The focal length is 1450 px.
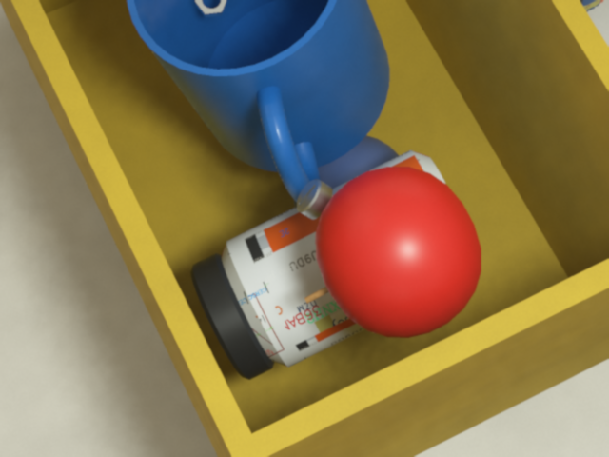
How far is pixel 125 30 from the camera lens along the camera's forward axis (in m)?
0.754

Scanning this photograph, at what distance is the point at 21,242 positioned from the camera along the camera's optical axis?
0.718 m

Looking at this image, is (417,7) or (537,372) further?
(417,7)

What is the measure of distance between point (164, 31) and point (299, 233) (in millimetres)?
106

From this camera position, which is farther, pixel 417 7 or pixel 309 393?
pixel 417 7

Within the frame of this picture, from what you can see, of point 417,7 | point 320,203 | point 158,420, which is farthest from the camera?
point 417,7

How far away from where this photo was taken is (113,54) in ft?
2.458

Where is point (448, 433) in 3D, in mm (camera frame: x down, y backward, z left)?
(94, -668, -66)

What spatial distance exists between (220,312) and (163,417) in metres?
0.098

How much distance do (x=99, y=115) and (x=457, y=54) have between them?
18.3 cm

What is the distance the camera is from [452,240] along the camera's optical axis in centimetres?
53.5

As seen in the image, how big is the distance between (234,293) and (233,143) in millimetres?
74

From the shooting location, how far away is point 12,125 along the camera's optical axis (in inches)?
29.11

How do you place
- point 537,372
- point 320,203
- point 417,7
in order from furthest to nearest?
point 417,7 > point 537,372 > point 320,203

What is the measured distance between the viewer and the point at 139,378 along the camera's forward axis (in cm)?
69.5

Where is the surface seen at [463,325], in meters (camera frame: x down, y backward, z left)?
(0.047, -0.700, -0.077)

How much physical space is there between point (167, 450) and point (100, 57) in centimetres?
20.8

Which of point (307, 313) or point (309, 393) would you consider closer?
point (307, 313)

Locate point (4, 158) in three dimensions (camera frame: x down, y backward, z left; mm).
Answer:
(-35, -733, 152)

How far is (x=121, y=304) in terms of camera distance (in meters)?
0.707

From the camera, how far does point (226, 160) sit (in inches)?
28.71

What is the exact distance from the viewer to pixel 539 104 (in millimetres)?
638

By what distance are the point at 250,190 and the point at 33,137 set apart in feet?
0.377
